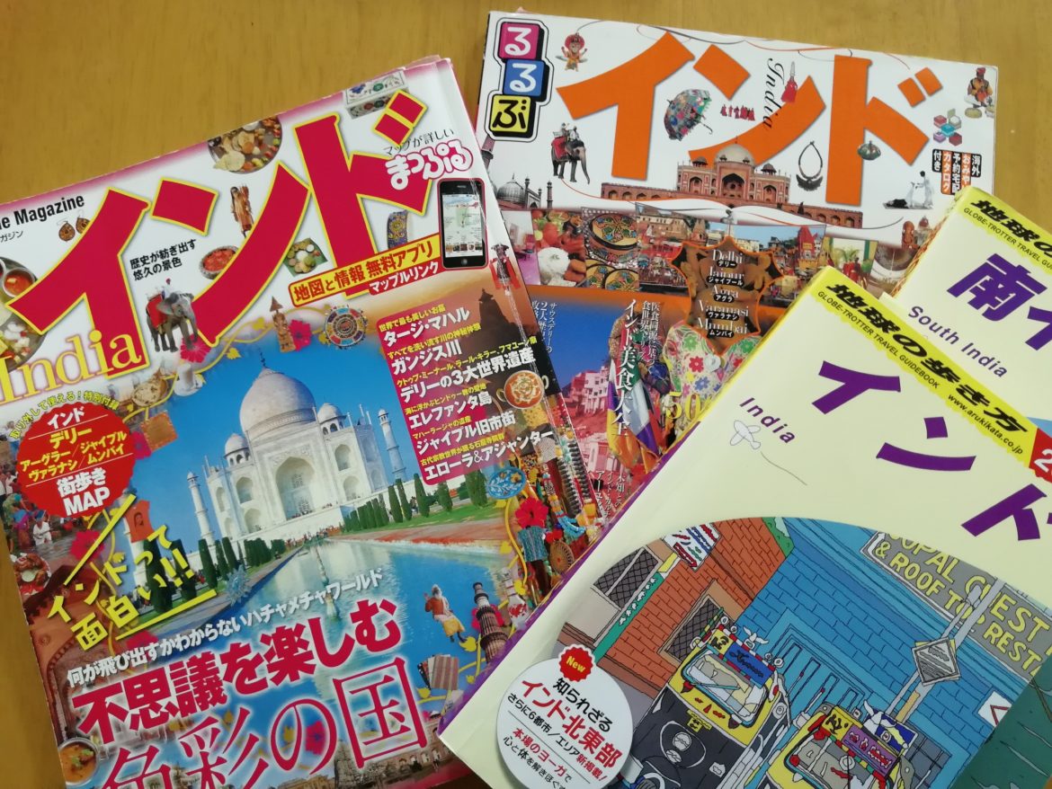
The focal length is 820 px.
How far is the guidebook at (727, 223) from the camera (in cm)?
32.0
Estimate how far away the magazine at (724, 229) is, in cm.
32.0
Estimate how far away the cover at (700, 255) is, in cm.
32.0
